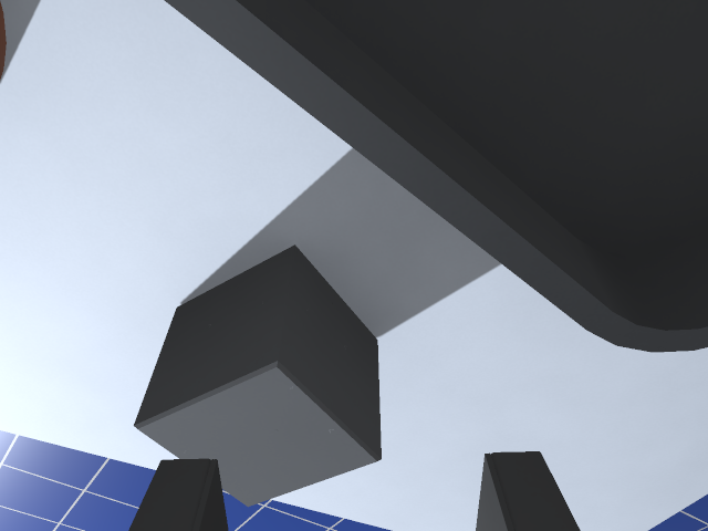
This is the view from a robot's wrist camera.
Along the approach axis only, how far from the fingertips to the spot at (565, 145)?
6.5 cm

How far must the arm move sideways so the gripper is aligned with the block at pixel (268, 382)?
1.7 cm left

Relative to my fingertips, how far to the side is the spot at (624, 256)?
7.1 cm right

